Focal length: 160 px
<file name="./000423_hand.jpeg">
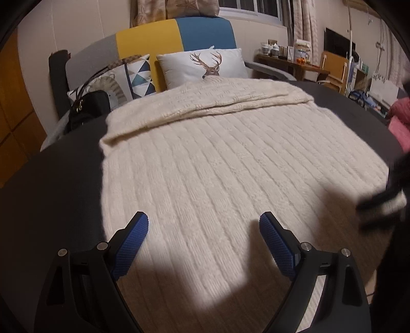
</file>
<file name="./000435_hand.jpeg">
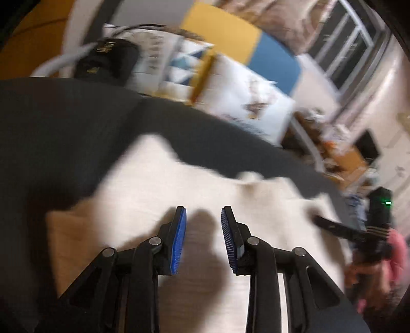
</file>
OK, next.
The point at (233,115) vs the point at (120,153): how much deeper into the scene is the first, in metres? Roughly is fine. About 0.53 m.
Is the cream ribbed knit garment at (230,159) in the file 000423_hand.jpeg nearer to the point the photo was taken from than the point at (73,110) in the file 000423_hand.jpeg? Yes.
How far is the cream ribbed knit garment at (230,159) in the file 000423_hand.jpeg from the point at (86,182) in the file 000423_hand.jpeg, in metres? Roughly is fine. About 0.22 m.
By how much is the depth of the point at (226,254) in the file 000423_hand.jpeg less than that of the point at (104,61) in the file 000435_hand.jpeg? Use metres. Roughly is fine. 0.28 m.
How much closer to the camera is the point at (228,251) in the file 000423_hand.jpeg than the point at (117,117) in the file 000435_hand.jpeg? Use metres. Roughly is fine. 0.09 m.
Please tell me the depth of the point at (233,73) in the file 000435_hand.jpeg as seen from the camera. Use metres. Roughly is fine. About 0.62 m.
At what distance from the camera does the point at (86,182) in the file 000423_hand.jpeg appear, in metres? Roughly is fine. About 0.21 m.
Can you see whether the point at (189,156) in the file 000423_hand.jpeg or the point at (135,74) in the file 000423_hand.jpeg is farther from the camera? The point at (135,74) in the file 000423_hand.jpeg.
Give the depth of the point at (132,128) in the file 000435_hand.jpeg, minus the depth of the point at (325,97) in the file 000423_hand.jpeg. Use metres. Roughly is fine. -0.19 m.
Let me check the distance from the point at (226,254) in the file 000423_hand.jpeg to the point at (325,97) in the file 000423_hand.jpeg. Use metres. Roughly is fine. About 0.61 m.
